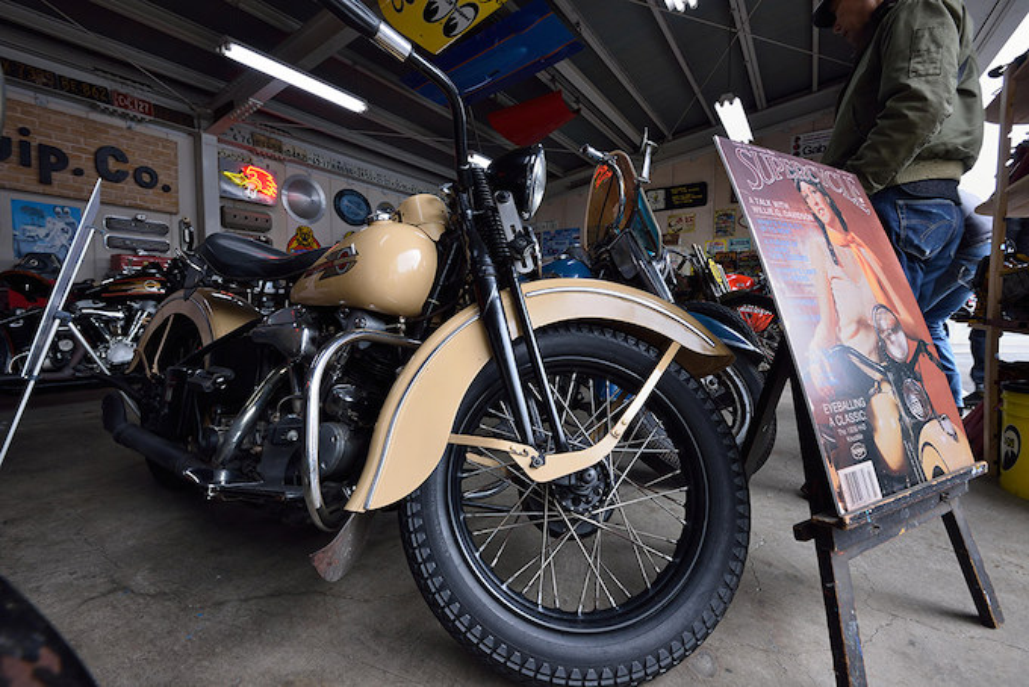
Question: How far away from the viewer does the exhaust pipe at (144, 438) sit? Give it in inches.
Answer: The camera is 56.4 inches from the exhaust pipe at (144, 438).

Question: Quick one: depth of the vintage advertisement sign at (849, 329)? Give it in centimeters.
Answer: Approximately 102.7 centimeters.

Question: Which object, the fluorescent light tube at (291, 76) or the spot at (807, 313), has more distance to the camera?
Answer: Farther: the fluorescent light tube at (291, 76)

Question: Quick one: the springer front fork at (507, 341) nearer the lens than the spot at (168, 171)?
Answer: yes

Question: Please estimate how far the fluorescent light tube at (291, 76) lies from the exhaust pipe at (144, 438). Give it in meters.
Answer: ~3.660 meters

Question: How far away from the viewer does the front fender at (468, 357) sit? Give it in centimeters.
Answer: 101.2 centimeters or so.

